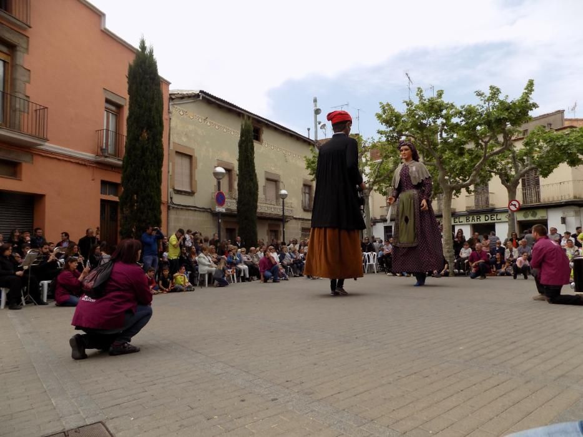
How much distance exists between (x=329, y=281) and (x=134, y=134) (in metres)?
8.12

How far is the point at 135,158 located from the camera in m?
15.0

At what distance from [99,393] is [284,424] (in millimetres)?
1353

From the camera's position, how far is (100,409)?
8.72 ft

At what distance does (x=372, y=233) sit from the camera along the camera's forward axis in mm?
40875

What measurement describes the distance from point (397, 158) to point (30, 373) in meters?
18.0

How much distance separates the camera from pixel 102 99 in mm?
16000

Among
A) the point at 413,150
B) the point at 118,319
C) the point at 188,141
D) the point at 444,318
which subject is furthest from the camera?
the point at 188,141

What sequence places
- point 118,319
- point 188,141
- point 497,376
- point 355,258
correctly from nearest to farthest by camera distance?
1. point 497,376
2. point 118,319
3. point 355,258
4. point 188,141

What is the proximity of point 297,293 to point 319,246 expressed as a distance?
5.19ft

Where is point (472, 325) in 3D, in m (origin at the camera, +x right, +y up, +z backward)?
(1.98, -1.17, -4.99)

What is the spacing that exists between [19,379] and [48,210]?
11.9m

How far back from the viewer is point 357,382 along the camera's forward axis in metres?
3.02

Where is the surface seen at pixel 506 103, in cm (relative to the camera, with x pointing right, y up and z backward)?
(674, 361, -1435)

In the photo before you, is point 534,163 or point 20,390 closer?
point 20,390

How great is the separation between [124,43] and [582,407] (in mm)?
18172

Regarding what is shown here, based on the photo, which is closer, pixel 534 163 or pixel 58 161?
pixel 58 161

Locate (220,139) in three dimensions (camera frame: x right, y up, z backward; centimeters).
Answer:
(-350, 387, -2241)

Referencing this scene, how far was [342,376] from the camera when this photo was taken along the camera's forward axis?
3.15 m

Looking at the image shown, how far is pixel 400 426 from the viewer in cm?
230

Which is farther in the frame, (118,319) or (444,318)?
(444,318)

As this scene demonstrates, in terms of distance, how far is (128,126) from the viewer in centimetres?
1539

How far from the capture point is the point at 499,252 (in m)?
14.9
